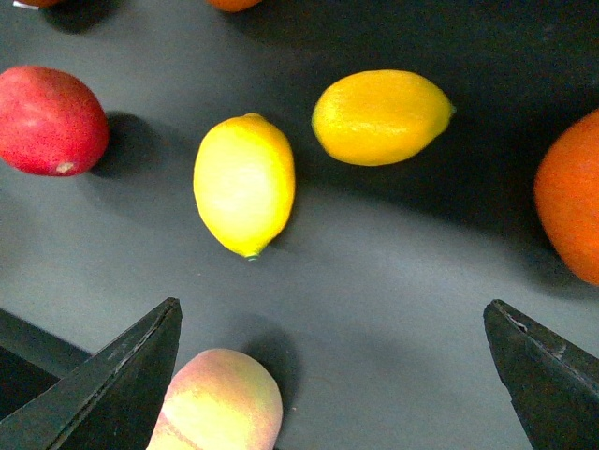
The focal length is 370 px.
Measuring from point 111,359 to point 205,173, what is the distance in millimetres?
164

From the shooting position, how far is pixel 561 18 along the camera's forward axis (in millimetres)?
247

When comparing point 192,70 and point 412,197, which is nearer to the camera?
point 412,197

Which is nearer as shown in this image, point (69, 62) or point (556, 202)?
point (556, 202)

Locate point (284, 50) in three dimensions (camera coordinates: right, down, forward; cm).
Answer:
(-1.2, -14.2, 29.4)

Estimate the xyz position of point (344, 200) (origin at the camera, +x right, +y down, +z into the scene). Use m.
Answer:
(0.032, -0.021, 0.263)

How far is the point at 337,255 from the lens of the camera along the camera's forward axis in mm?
258

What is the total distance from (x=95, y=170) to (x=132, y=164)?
3.6 centimetres

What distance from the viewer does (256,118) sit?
241 mm

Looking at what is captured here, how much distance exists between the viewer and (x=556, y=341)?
0.080 metres

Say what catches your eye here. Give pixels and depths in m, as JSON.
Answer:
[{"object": "lemon", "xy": [244, 183], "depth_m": 0.219}]

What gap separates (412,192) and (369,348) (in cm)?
10.7

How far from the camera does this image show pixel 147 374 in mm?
81

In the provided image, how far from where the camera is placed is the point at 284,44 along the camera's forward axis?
0.967 ft

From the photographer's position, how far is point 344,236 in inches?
10.19

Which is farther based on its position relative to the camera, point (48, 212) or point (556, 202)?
point (48, 212)

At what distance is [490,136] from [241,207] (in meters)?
0.169

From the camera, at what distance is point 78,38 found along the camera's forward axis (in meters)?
0.344
